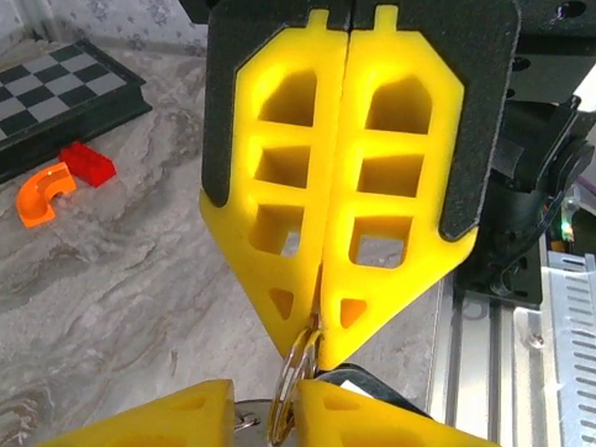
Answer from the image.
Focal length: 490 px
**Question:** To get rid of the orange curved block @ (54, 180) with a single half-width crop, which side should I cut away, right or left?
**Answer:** left

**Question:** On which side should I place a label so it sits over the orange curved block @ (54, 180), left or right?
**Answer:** left

